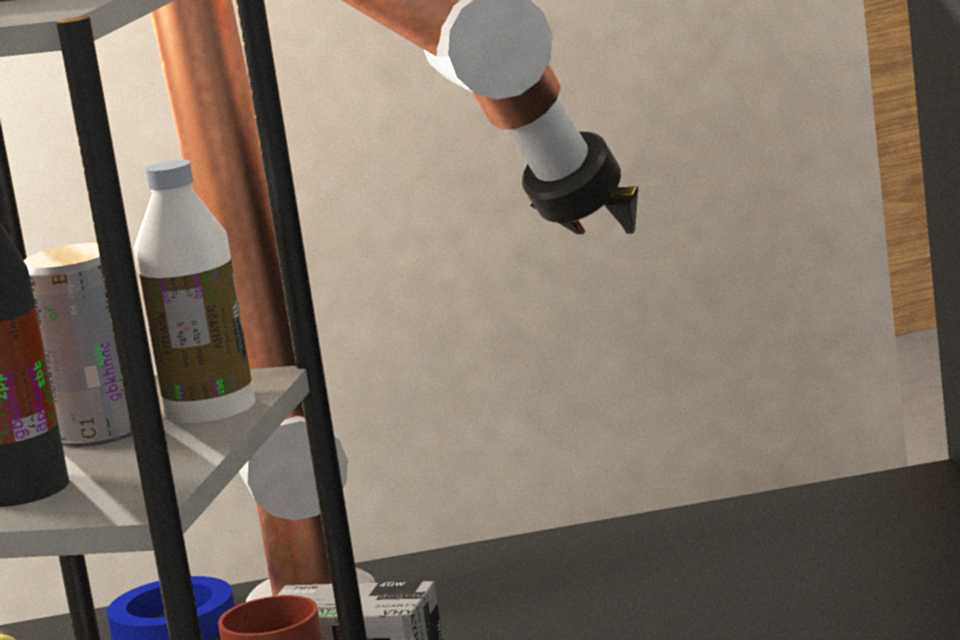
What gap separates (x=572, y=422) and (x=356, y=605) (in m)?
0.73

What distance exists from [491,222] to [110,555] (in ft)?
1.65

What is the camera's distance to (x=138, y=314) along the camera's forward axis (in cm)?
137.6

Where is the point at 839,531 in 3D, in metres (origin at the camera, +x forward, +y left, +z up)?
(2.114, -0.313, -0.184)

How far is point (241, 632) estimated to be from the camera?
1.88m

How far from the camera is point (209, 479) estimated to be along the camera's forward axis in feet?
4.89

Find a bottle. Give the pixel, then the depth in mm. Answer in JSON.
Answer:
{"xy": [191, 302], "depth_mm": 1579}

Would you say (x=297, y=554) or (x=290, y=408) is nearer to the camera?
(x=290, y=408)

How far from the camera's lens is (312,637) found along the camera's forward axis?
183.6cm

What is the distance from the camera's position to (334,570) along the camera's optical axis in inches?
68.12

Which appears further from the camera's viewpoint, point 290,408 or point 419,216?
point 419,216

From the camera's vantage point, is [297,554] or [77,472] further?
[297,554]

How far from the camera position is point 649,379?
2440mm

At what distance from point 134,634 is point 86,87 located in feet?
2.73

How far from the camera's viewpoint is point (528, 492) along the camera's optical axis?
96.58 inches

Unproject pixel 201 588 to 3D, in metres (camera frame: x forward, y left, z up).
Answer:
(2.136, 0.245, -0.236)

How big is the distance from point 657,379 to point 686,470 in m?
0.10

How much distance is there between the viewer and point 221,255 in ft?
5.21
